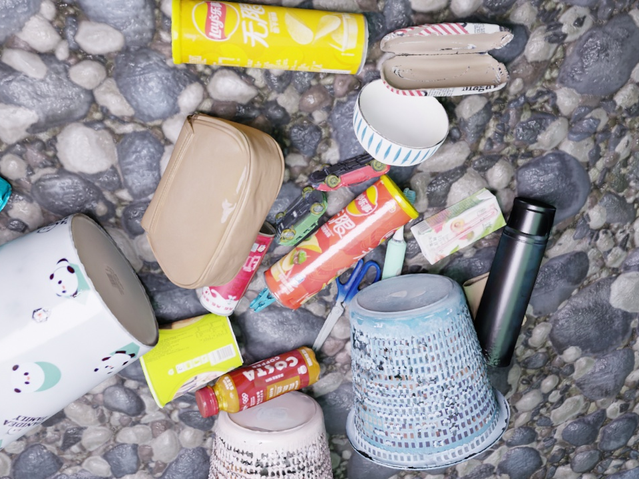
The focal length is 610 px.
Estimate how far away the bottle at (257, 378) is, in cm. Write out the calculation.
Edge pixels: (197, 405), (316, 360)
Physical span across the view ≈ 18.2 cm
Span in pixels = √((316 - 197)² + (405 - 360)²) = 127 px
Distance from the camera = focal length · physical span / span in pixels = 610 · 18.2 / 127 = 87.4 cm
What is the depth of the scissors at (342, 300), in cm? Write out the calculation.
Edge pixels: (380, 267), (312, 347)
Physical span across the view ≈ 15.5 cm
Span in pixels = √((380 - 312)² + (347 - 267)²) = 105 px
Distance from the camera = focal length · physical span / span in pixels = 610 · 15.5 / 105 = 90.0 cm
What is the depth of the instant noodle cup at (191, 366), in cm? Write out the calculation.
Edge pixels: (144, 376), (233, 332)
Physical span across the view ≈ 13.6 cm
Span in pixels = √((233 - 144)² + (376 - 332)²) = 99 px
Distance from the camera = focal length · physical span / span in pixels = 610 · 13.6 / 99 = 83.8 cm
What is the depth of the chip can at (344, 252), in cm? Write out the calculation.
Edge pixels: (257, 312), (403, 192)
Physical span across the view ≈ 25.2 cm
Span in pixels = √((403 - 257)² + (312 - 192)²) = 189 px
Distance from the camera = focal length · physical span / span in pixels = 610 · 25.2 / 189 = 81.3 cm
